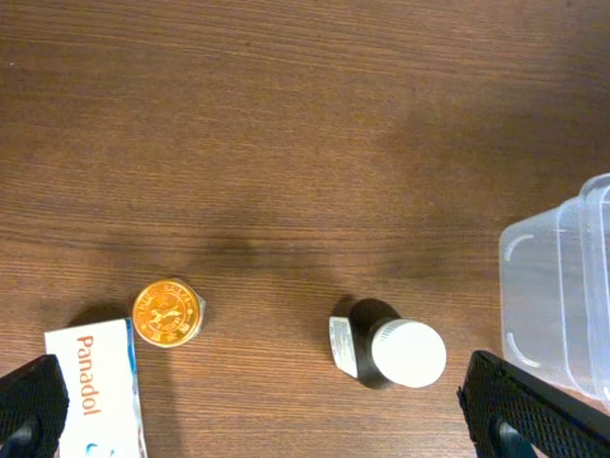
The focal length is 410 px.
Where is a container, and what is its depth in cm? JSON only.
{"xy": [587, 253], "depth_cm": 22.3}
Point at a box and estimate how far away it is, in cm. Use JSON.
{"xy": [93, 349], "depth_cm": 25.6}
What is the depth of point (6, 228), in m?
0.297
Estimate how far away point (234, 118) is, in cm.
32.6
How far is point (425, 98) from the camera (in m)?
0.342
